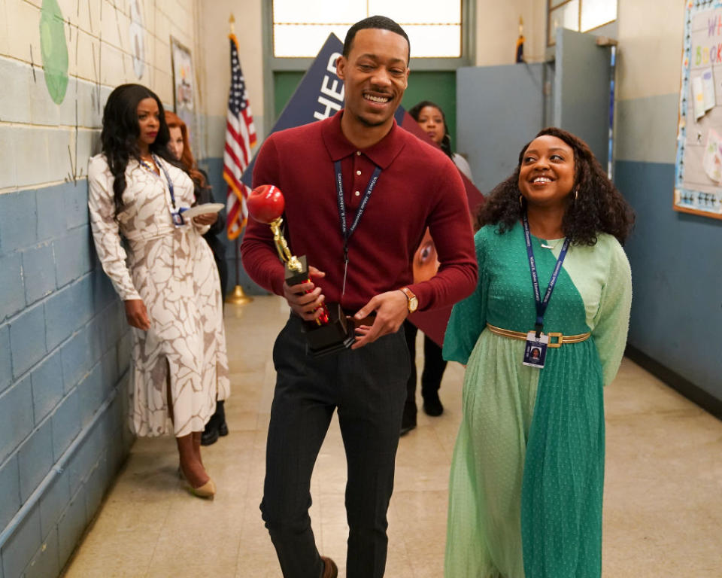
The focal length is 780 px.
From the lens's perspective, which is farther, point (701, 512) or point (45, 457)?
point (701, 512)

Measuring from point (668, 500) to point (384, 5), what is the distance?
17.3 feet

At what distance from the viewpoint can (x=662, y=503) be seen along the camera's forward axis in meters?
2.92

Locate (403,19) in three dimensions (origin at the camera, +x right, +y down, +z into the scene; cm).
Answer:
(38, -243, 699)

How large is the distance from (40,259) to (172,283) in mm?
730

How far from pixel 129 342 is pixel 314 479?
1082 millimetres

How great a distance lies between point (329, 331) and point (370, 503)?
1.70 ft

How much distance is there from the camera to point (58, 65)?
249 centimetres

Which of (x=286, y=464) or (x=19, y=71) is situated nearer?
(x=286, y=464)

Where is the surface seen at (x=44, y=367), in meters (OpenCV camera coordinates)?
(-0.95, 0.24, 2.32)

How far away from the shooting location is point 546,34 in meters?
6.68

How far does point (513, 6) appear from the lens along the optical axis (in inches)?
274

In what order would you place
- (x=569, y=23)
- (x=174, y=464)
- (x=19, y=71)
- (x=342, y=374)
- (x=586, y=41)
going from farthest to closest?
1. (x=569, y=23)
2. (x=586, y=41)
3. (x=174, y=464)
4. (x=19, y=71)
5. (x=342, y=374)

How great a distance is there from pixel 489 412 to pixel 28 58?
1.62 meters

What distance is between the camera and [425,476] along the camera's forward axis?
125 inches

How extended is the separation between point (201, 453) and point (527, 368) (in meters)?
1.88

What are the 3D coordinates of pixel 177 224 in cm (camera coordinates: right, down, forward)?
(-71, -25, 302)

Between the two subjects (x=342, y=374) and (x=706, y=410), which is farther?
(x=706, y=410)

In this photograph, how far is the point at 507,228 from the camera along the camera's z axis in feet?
6.91

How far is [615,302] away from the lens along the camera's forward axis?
2057 millimetres

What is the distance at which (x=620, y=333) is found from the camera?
2.09m

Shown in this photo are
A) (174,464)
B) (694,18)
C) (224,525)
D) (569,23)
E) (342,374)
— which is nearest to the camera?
(342,374)

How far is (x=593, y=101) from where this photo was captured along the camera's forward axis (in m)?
5.08
